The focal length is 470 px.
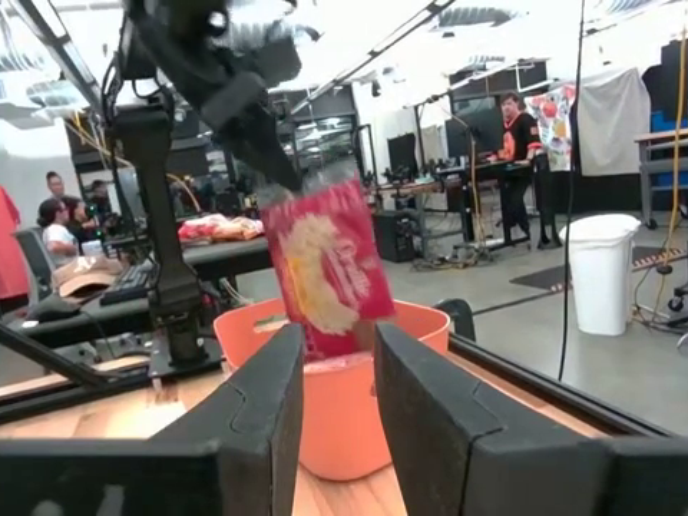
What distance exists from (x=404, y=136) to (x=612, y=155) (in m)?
2.06

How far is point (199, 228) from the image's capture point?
1.18m

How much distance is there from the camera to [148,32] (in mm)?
402

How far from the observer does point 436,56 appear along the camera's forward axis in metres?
5.47

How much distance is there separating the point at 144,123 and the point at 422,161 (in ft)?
15.12

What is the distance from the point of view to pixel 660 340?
2509 millimetres

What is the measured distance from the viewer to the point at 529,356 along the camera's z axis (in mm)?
2415

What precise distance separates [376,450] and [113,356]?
63.1 cm

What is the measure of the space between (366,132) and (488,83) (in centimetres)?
148.6

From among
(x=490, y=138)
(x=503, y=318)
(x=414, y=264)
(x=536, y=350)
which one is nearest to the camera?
(x=536, y=350)

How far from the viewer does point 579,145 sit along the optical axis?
5.13 meters

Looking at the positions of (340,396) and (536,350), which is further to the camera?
(536,350)

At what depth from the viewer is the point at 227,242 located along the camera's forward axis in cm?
112.6

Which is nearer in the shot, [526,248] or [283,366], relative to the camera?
[283,366]

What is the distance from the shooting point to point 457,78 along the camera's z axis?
5.52 m

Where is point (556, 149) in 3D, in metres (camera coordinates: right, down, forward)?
(2.210, -1.131, 5.044)

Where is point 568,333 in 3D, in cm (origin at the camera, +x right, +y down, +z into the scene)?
(125.4, 42.4, 271.5)

